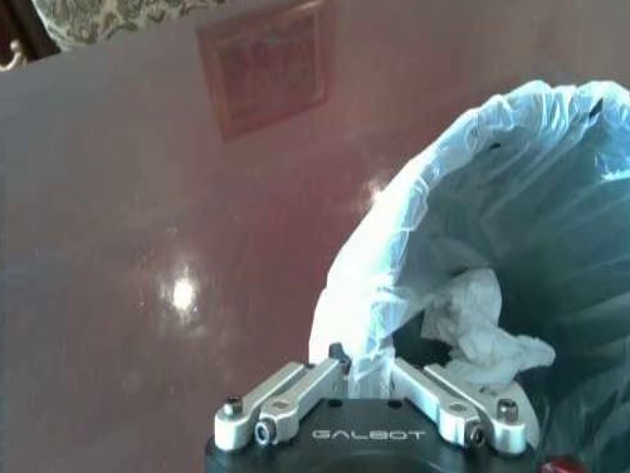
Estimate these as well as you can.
The z-distance from the camera to the spot at <546, 97> is 210 mm.
The z-distance from the camera to the spot at <244, 218> is 551 mm.
The z-distance from the camera to the spot at <132, 367> is 460 mm.
The z-distance from the camera to the spot at <30, 76> is 711 mm.
The z-distance from the camera to the spot at <298, 58> is 714 mm.
